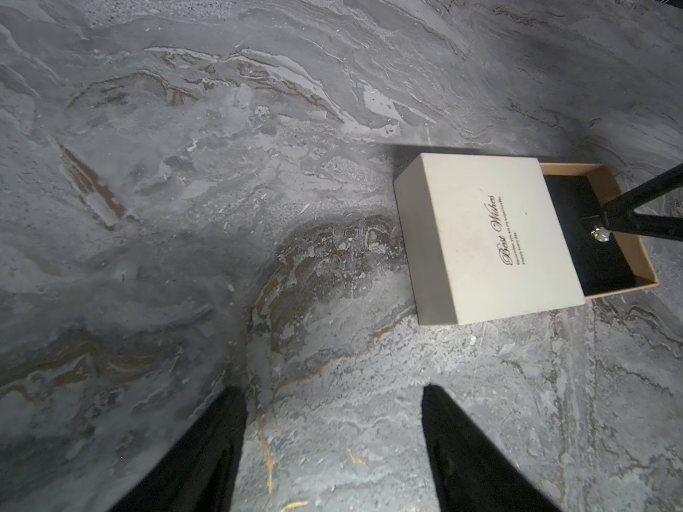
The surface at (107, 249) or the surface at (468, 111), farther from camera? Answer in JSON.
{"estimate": "surface at (468, 111)"}
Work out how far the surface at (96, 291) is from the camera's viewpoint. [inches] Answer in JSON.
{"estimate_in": 5.3}
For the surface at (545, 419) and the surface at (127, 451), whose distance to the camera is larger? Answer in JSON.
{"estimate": "surface at (545, 419)"}
